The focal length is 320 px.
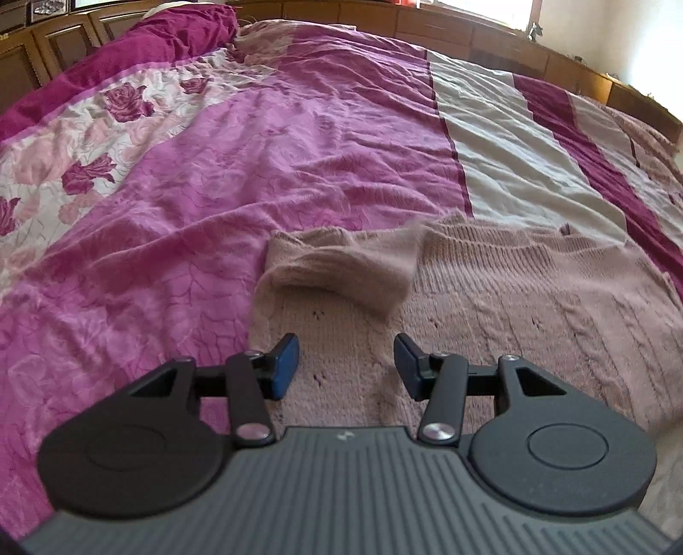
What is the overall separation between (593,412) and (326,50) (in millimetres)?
935

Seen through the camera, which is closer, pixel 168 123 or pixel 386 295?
pixel 386 295

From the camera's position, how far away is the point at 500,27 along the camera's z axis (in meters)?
1.703

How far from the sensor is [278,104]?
51.8 centimetres

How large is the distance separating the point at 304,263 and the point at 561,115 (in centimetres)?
94.4

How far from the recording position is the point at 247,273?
0.743 feet

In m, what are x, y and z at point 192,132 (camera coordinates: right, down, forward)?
(-0.231, -0.196, 0.409)

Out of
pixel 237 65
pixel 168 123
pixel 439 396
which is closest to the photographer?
pixel 439 396

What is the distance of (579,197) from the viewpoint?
38.0 cm

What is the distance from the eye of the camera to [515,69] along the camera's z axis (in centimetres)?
175.6

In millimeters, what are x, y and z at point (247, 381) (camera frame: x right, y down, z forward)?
(-27, 33, 81)

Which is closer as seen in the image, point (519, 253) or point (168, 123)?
point (519, 253)

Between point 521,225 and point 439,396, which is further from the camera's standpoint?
point 521,225

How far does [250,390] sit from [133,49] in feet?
2.629

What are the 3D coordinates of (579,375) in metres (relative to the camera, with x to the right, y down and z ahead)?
(0.166, 0.080, 0.171)

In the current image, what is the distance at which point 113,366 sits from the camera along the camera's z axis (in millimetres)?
163

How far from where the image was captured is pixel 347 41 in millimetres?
807

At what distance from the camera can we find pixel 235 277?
22.3 centimetres

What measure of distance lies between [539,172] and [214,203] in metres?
0.454

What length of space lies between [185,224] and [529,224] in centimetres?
37.4

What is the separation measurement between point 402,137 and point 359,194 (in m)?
0.189

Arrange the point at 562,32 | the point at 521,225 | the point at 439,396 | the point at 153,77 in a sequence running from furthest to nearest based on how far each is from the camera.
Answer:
the point at 562,32 > the point at 153,77 > the point at 521,225 > the point at 439,396

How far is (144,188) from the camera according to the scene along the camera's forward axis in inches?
12.16
